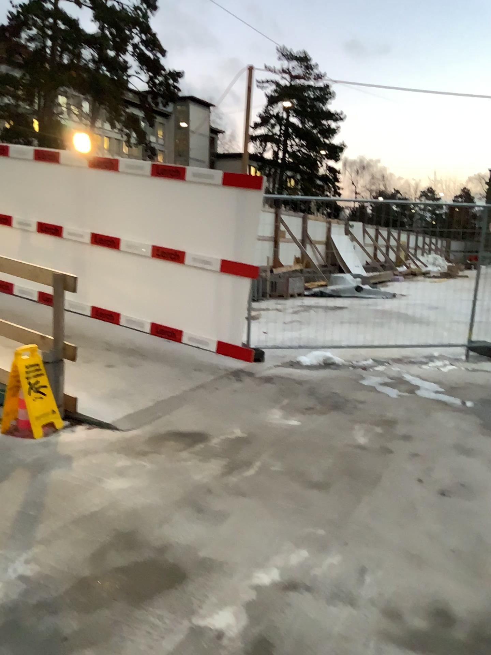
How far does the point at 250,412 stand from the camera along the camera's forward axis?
4.66 meters

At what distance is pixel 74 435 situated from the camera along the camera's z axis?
3.91 m

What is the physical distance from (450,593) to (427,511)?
0.73 m

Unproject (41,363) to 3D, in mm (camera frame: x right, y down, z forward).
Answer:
(-1631, 345, 4352)

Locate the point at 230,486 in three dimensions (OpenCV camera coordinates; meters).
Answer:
(-0.09, 0.99, 3.25)

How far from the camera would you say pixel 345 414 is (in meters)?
4.72

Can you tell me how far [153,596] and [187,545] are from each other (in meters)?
0.39

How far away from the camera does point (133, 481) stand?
3.24m

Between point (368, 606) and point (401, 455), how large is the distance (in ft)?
5.70

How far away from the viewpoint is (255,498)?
3.11 metres

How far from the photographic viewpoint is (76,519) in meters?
2.78

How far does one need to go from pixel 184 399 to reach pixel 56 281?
5.07ft

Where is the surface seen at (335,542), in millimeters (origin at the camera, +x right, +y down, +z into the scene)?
(451, 1105, 2703)

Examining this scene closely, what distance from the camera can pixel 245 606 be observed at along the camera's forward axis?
7.21ft

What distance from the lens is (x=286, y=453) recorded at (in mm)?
3805

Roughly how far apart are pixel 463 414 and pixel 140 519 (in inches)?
126

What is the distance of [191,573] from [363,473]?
152cm

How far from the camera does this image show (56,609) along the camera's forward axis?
6.94 feet
